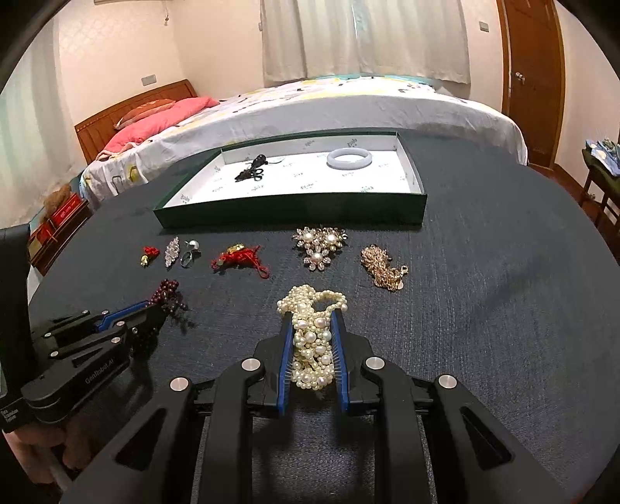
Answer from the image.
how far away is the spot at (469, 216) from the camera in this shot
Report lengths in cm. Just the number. 21.4
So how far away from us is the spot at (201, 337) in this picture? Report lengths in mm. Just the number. 160
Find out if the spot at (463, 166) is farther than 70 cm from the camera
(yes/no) no
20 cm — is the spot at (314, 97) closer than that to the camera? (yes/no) no
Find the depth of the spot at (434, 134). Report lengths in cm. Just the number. 44.7
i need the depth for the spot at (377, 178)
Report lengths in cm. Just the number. 28.3
